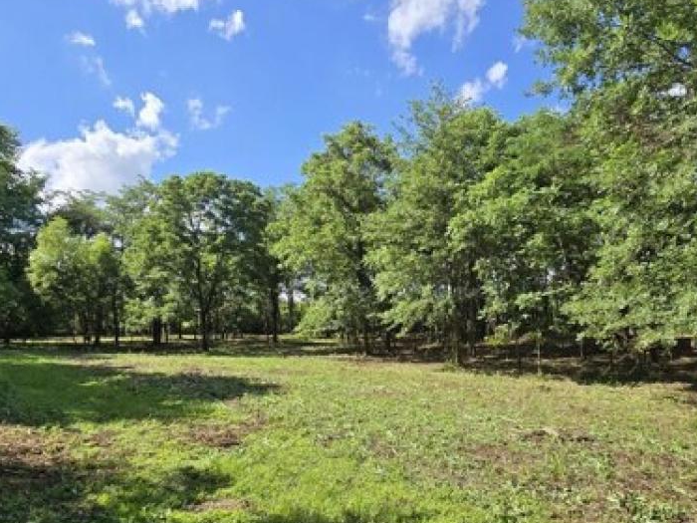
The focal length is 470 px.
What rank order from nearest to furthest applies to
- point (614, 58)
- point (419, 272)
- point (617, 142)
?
point (614, 58) < point (617, 142) < point (419, 272)

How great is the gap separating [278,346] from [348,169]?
15.0 metres

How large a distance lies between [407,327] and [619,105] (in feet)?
36.9

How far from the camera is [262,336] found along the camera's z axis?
49.2 metres

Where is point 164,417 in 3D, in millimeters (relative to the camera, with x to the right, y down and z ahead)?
(-3236, 2842, 8545)

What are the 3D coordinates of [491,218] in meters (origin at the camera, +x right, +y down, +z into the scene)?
(4.55, -1.27, 14.77)

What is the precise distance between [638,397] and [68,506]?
10.9 metres

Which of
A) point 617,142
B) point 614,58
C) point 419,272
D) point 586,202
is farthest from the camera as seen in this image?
point 419,272

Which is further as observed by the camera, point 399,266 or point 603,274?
point 399,266

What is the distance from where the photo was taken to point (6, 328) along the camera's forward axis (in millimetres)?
39980

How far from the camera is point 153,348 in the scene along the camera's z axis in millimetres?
33009

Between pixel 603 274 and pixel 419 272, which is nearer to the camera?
pixel 603 274

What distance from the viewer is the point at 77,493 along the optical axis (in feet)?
16.6

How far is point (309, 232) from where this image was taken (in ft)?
80.5

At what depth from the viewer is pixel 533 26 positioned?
37.3 feet

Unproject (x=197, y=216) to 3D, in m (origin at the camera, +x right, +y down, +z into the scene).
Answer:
(-9.51, -2.64, 32.01)

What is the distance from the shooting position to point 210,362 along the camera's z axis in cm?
2032

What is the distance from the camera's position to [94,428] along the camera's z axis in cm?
776

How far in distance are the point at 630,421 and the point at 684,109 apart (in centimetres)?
599

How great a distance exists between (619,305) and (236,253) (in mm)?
25986

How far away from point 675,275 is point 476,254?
879 centimetres

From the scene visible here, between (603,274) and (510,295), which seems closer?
(603,274)

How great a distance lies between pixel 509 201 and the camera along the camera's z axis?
565 inches
